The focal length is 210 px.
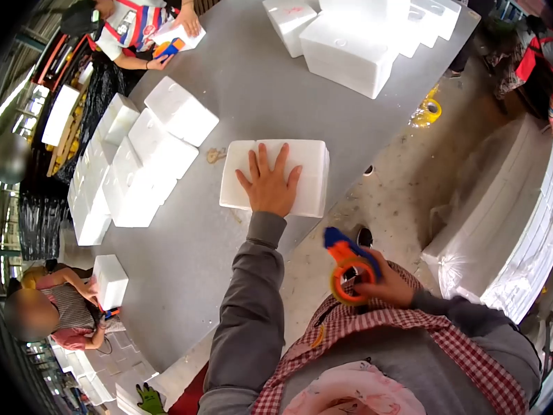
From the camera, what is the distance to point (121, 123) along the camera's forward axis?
68.2 cm

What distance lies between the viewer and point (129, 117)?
0.69 m

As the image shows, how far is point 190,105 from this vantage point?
49.7 centimetres

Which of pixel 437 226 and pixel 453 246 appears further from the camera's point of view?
pixel 437 226

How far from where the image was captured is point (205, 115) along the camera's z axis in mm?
567

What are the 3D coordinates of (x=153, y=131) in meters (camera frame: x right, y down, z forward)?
(-0.367, -0.221, 0.522)

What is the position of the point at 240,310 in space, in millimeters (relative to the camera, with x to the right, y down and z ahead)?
(-59, 161, 303)

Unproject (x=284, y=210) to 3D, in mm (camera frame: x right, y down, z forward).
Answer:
(15, 5, 389)

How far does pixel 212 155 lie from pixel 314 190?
37.9 cm

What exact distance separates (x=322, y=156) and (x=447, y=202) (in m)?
1.06

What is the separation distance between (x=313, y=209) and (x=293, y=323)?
1207 mm

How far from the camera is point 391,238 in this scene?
112.6 cm

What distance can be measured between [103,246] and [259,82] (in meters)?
1.06

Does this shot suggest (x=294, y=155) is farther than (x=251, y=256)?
Yes

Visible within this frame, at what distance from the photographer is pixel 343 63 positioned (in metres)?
0.40

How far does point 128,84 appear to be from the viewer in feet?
4.14

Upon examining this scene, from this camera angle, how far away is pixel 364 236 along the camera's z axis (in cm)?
118.3

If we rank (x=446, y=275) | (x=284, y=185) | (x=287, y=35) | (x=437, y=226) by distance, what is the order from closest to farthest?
(x=284, y=185) < (x=287, y=35) < (x=446, y=275) < (x=437, y=226)

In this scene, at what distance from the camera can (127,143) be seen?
0.56m

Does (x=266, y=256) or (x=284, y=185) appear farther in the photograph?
(x=284, y=185)

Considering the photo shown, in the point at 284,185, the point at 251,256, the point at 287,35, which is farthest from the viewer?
the point at 287,35

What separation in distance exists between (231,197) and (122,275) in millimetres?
704

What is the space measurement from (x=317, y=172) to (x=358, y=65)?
276mm
